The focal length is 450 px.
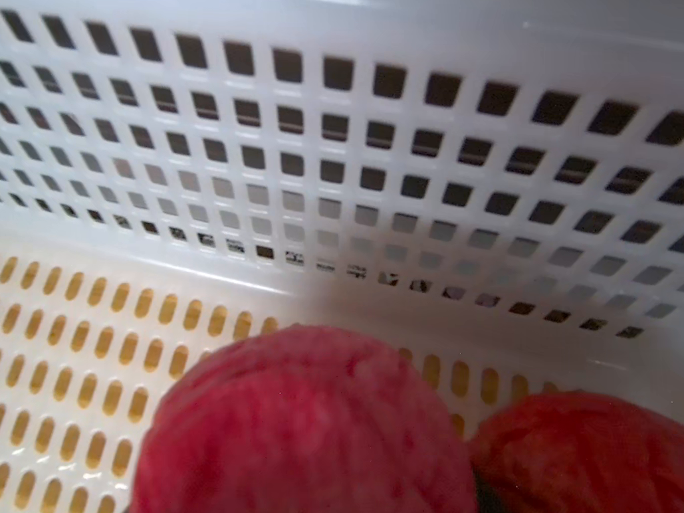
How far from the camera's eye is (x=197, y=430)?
6.5 cm

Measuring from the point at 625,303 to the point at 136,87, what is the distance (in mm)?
140

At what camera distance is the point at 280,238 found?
14.1cm

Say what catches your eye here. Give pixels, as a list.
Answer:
- bare red apple (308,461)

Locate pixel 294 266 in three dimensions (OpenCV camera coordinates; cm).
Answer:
(-1.7, 0.3, 15.3)

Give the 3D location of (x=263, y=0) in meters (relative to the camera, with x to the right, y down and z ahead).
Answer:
(-0.014, -0.041, 0.074)

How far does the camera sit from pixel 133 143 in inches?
4.51

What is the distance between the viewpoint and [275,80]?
0.291 feet

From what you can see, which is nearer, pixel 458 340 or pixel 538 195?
pixel 538 195

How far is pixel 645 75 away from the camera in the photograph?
0.076 meters

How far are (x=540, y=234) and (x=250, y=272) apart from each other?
0.307 feet

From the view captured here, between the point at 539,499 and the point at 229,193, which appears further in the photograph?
the point at 229,193

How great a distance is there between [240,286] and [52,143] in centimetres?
7.5

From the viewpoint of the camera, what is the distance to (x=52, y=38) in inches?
3.52

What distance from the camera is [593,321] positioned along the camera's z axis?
0.476 feet

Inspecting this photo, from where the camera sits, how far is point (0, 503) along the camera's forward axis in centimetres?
14.0

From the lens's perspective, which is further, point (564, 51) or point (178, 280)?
point (178, 280)

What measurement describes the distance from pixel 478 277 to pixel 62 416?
14.5 centimetres
